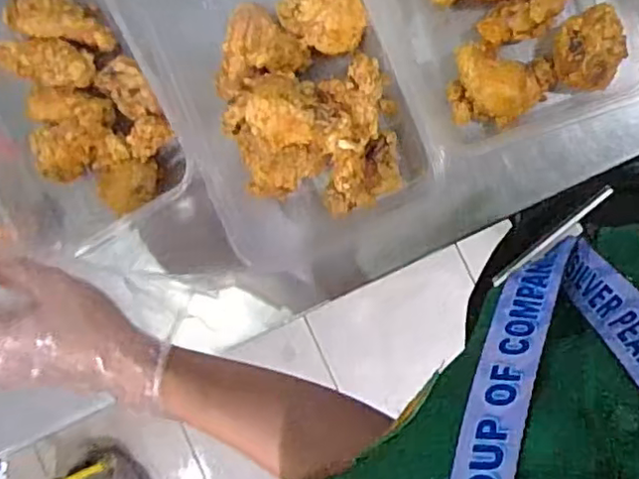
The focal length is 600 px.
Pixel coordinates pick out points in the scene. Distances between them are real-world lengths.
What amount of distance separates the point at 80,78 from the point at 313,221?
8.46 inches

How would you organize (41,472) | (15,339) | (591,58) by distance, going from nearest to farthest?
(591,58) < (15,339) < (41,472)

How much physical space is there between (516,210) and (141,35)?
0.31 m

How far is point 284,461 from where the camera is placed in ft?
1.40

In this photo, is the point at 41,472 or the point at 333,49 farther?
the point at 41,472

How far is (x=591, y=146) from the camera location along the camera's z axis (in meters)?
0.41

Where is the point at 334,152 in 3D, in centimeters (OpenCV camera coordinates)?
(1.2, -5.9, 39.9)

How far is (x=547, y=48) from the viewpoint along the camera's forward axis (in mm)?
394

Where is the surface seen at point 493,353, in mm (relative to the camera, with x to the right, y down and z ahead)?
(66, 42, 226)

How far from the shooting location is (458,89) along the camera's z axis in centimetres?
40.0

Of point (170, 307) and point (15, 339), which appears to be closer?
point (15, 339)

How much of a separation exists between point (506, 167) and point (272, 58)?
0.630 feet

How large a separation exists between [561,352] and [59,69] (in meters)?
0.44

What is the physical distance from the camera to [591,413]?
19.2 cm

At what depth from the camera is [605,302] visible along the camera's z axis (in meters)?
0.23

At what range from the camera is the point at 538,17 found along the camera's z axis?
36.6 centimetres

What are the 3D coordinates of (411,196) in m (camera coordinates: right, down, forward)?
(0.070, -0.032, 0.445)

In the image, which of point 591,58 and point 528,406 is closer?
point 528,406

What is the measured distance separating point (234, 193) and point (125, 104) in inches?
4.81

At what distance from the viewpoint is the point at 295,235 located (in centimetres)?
50.1

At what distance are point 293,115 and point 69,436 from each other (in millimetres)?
1658

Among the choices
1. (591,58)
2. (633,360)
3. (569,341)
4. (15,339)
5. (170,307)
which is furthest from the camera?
(170,307)

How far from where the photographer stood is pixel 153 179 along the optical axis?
0.52 meters
